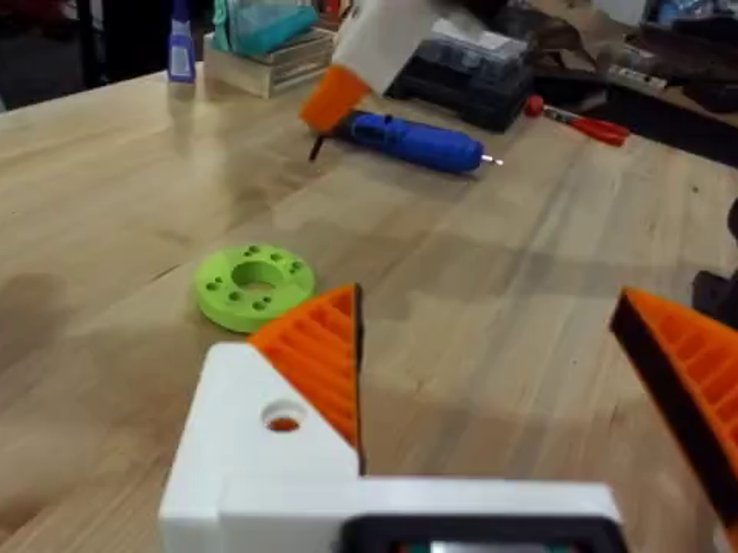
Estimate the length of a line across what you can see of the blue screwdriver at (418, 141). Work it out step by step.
True span ~ 4.5 cm
Edge pixels: (413, 163), (422, 125)
Span in pixels = sqrt((422 - 413)**2 + (163 - 125)**2) = 39 px
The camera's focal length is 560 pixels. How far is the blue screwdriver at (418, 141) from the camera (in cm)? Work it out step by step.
Depth = focal length * true span / span in pixels = 560 * 4.5 / 39 = 64.6 cm
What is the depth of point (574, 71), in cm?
110.9
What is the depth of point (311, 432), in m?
0.128
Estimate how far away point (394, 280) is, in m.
0.477
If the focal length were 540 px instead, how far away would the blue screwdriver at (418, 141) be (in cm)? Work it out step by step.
Depth = focal length * true span / span in pixels = 540 * 4.5 / 39 = 62.3 cm
